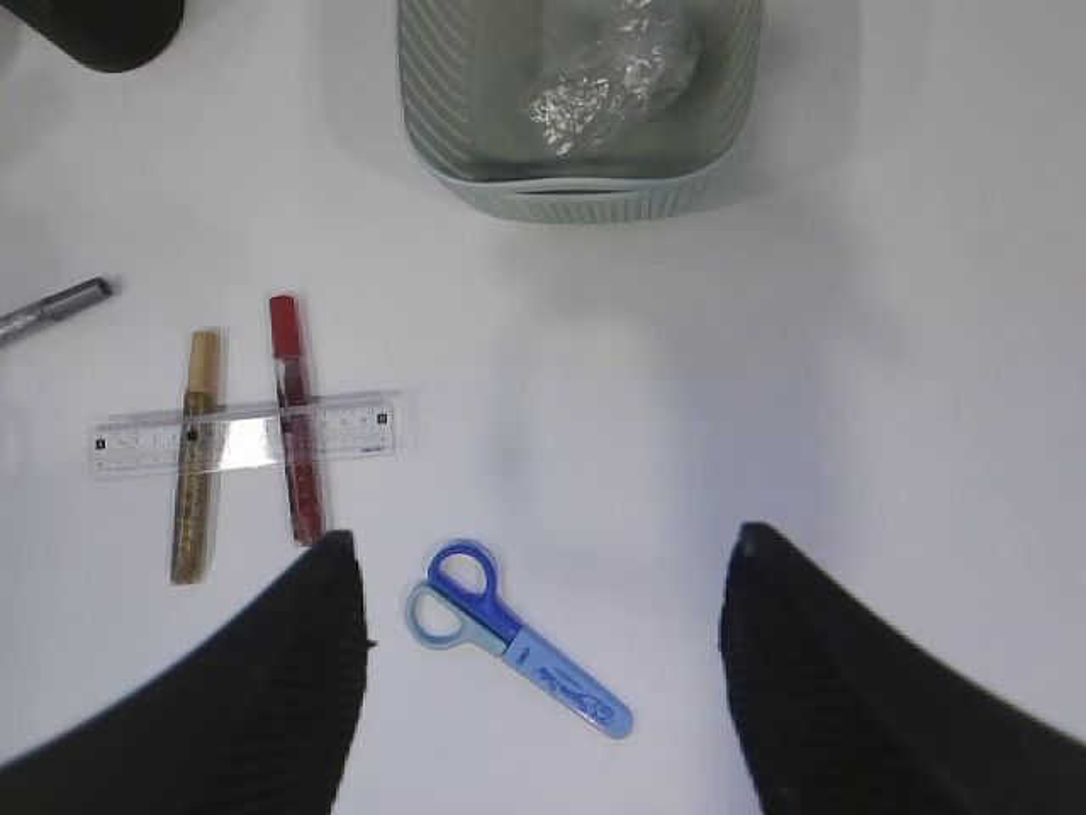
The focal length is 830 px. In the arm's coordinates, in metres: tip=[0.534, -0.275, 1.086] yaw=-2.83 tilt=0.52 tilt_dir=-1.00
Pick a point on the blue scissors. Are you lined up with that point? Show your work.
Blue scissors: pixel (492, 627)
Going straight down, the gripper lands at: (610, 467)
Error right in the picture ~ -0.057 m
Error up in the picture ~ -0.077 m
Picture right, in the arm's axes = (cos(yaw), sin(yaw)) = (cos(-2.83), sin(-2.83)) = (-0.952, -0.307)
Picture up, in the arm's axes = (-sin(yaw), cos(yaw)) = (0.307, -0.952)
Move = error right * picture right + error up * picture up = -0.057 * (-0.952, -0.307) + (-0.077) * (0.307, -0.952) = (0.031, 0.091) m
Goal = tip + move = (0.534, -0.275) + (0.031, 0.091) = (0.565, -0.184) m
Length of the move = sqrt(0.031**2 + 0.091**2) = 0.096 m
Lined up (within 0.02 m)? 0.096 >= 0.02, so no
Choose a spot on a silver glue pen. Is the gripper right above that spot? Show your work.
Silver glue pen: pixel (77, 297)
Going straight down, the gripper lands at: (610, 467)
Error right in the picture ~ -0.289 m
Error up in the picture ~ 0.091 m
Picture right, in the arm's axes = (cos(yaw), sin(yaw)) = (cos(-2.83), sin(-2.83)) = (-0.952, -0.307)
Picture up, in the arm's axes = (-sin(yaw), cos(yaw)) = (0.307, -0.952)
Move = error right * picture right + error up * picture up = -0.289 * (-0.952, -0.307) + 0.091 * (0.307, -0.952) = (0.303, 0.002) m
Goal = tip + move = (0.534, -0.275) + (0.303, 0.002) = (0.837, -0.273) m
Length of the move = sqrt(0.303**2 + 0.002**2) = 0.303 m
Lined up (within 0.02 m)? 0.303 >= 0.02, so no
